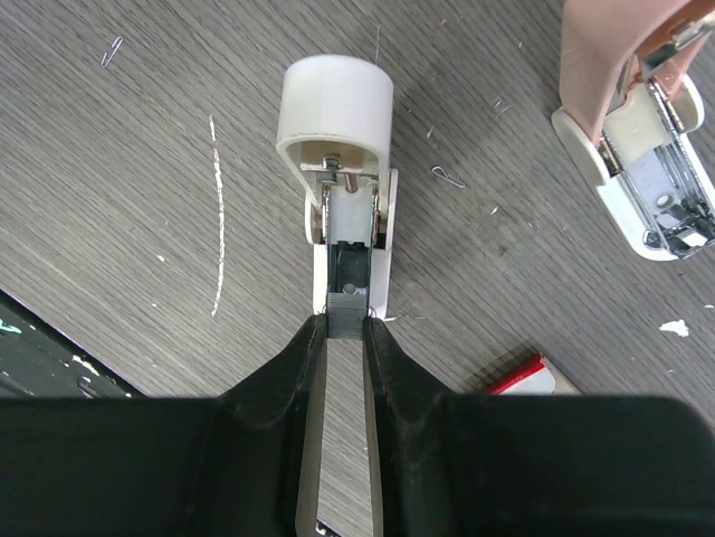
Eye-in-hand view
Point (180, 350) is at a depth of 7.6 inches.
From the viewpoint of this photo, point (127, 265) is 7.0 inches away.
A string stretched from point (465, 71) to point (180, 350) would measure 6.2 inches.
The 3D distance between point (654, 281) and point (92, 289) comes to 8.7 inches.
